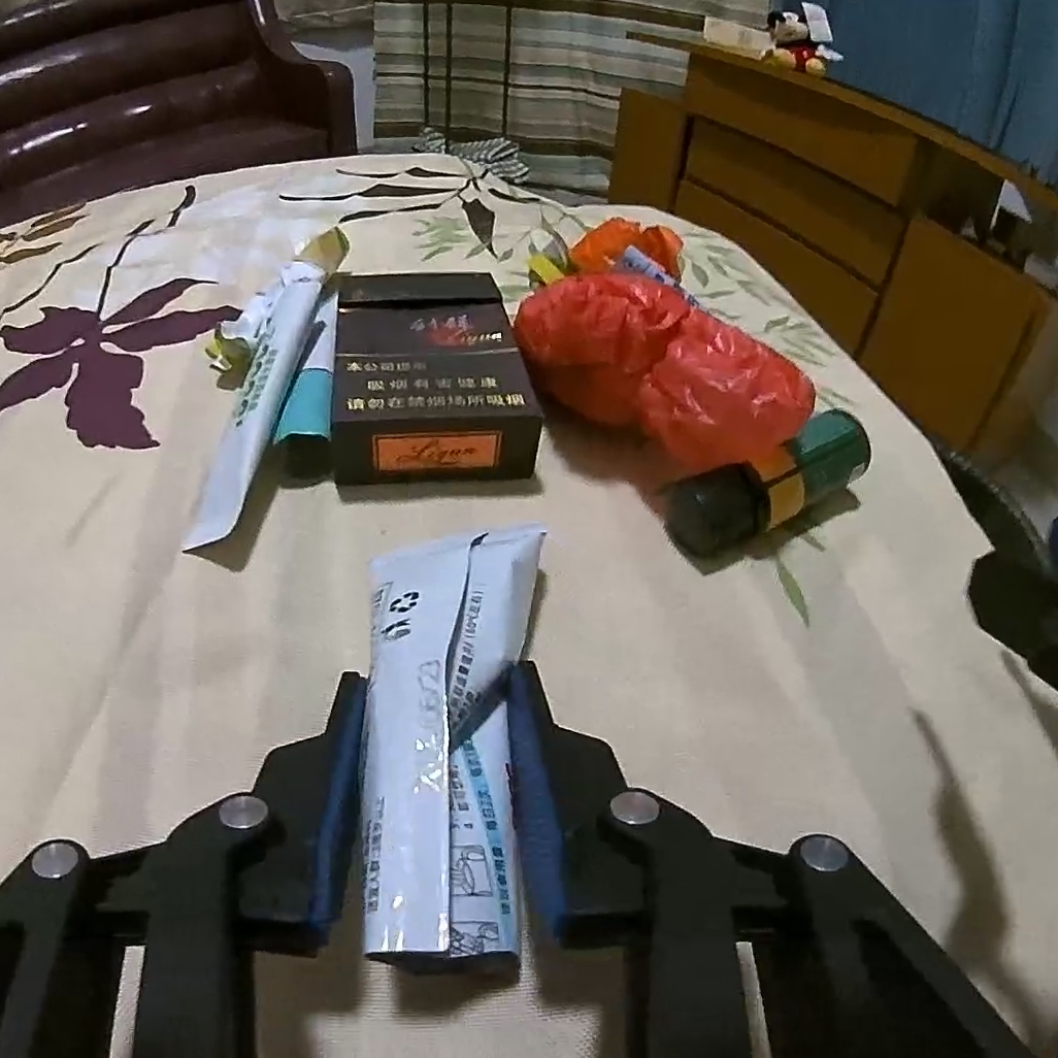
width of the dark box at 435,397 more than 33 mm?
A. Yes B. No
A
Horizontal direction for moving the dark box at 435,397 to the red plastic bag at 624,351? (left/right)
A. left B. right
B
